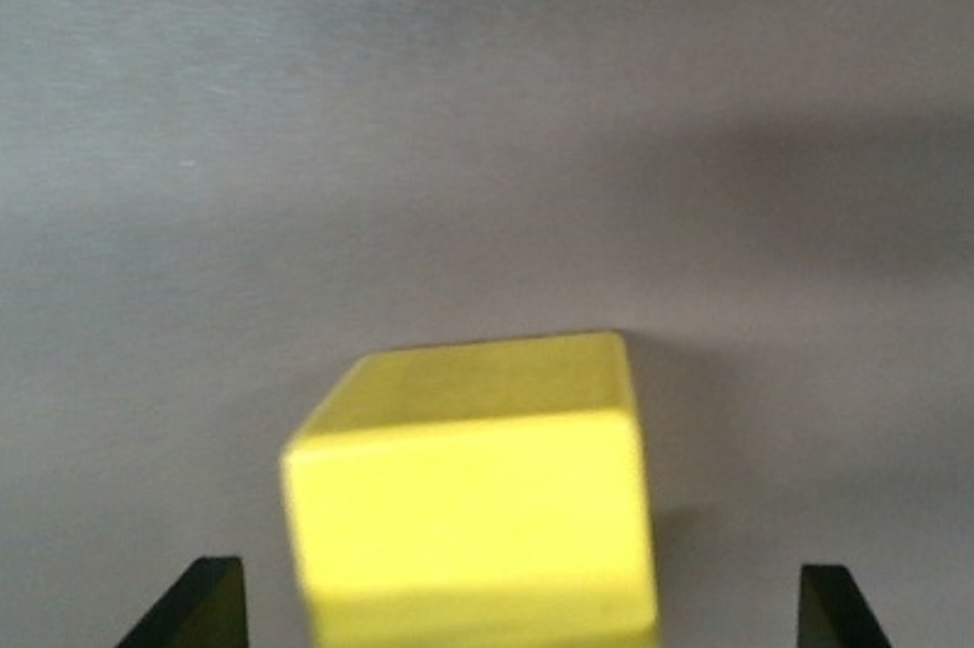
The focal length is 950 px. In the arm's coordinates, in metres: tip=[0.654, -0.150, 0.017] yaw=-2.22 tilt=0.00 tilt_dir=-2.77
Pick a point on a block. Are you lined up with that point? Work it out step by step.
Block: at (471, 534)
Where the gripper would land: (530, 588)
Offset right in the image ≈ -0.005 m
Offset up in the image ≈ 0.024 m
Image right, in the arm's axes = (cos(yaw), sin(yaw)) = (cos(-2.22), sin(-2.22)) = (-0.605, -0.797)
Image up, in the arm's axes = (-sin(yaw), cos(yaw)) = (0.797, -0.605)
Move = offset right * image right + offset up * image up = -0.005 * (-0.605, -0.797) + 0.024 * (0.797, -0.605) = (0.022, -0.011) m
Target = tip + move = (0.654, -0.150) + (0.022, -0.011) = (0.676, -0.161) m
Distance to move = sqrt(0.022^2 + (-0.011)^2) = 0.025 m
Lined up (within 0.02 m)? 0.025 >= 0.02, so no
